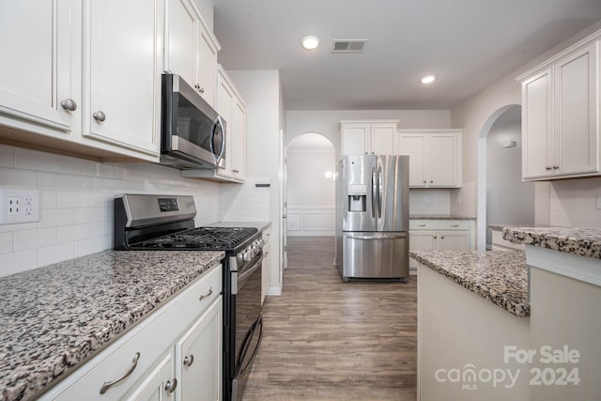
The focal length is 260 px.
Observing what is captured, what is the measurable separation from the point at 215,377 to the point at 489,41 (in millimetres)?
3526

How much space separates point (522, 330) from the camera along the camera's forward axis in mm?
724

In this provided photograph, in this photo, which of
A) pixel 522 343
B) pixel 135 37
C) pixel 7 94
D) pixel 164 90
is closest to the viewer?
pixel 7 94

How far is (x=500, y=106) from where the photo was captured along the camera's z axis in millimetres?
3342

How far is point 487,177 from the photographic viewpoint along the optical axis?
5.84m

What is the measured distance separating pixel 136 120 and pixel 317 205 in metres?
7.27

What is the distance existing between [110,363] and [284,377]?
1411 mm

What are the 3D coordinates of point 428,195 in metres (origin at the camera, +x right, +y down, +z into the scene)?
(2.16, -0.08, 4.41)

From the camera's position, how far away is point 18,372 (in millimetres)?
377

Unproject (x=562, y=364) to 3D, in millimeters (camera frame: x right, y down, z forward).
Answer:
(582, 364, 580)

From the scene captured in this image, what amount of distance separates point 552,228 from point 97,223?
1721 millimetres

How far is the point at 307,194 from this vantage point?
323 inches

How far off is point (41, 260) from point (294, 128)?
3897 mm

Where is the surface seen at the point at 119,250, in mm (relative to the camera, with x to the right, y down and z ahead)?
(-874, 241, 1265)

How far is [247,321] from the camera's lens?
4.95ft

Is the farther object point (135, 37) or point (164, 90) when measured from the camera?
point (164, 90)

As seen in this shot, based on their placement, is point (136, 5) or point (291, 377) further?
point (291, 377)

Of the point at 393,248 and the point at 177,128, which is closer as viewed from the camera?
the point at 177,128

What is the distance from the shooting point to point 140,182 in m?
1.52

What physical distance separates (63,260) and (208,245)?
0.54 metres

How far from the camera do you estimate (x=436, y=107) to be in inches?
173

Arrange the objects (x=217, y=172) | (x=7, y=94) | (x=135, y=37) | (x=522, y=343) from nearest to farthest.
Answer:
(x=7, y=94) → (x=522, y=343) → (x=135, y=37) → (x=217, y=172)

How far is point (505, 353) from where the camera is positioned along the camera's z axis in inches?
30.5
